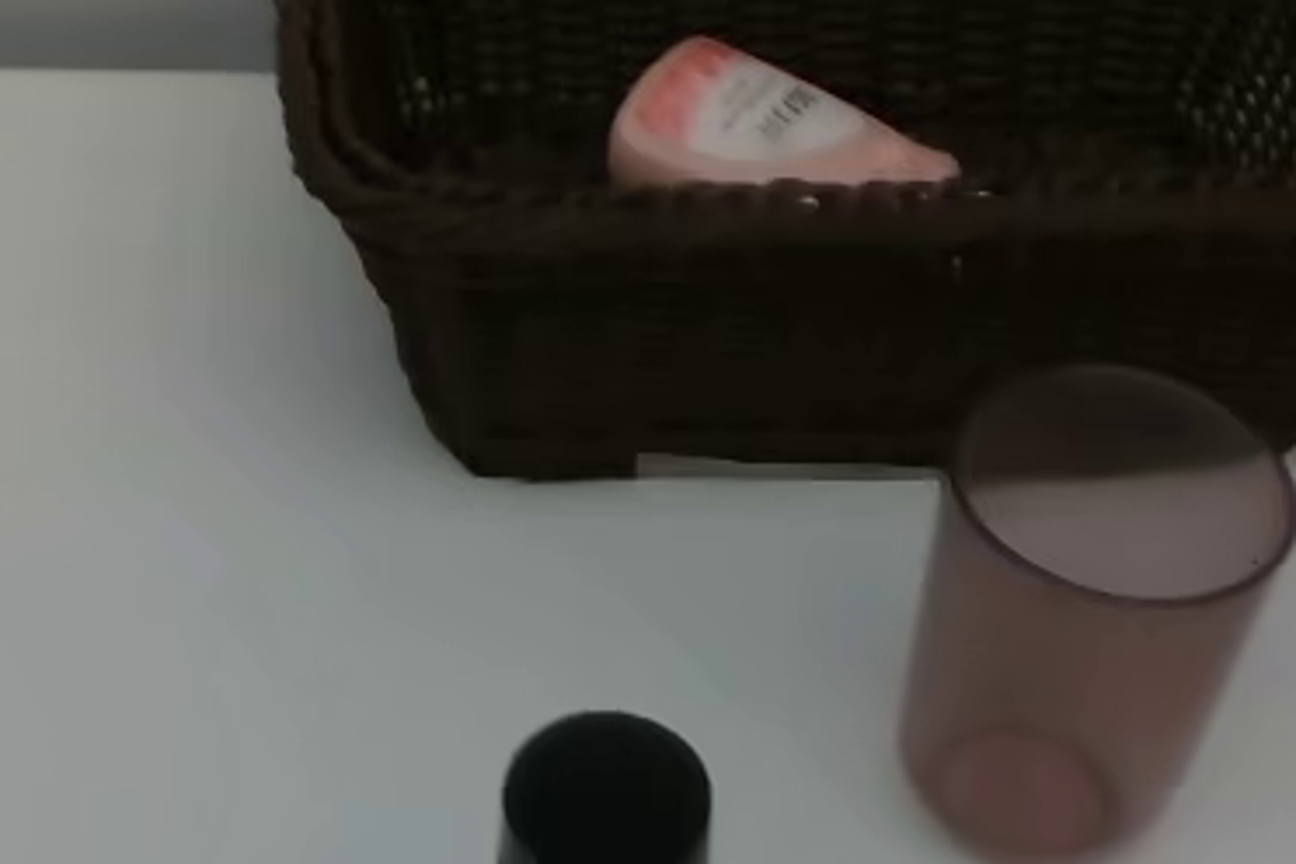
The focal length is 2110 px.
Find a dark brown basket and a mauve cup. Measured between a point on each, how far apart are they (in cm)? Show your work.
Dark brown basket: pixel (1235, 113), depth ~ 63.4 cm
Mauve cup: pixel (1120, 520), depth ~ 43.3 cm
Offset in the image plane ~ 16.4 cm
Depth offset = 63.4 - 43.3 = 20.1 cm
Straight-line distance = sqrt(offset in the image plane**2 + depth offset**2) = sqrt(16.4**2 + 20.1**2) = 25.9 cm
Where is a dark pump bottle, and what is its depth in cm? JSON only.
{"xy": [607, 799], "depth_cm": 29.5}
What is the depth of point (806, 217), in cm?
46.5
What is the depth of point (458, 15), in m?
0.62
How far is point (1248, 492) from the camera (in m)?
0.41
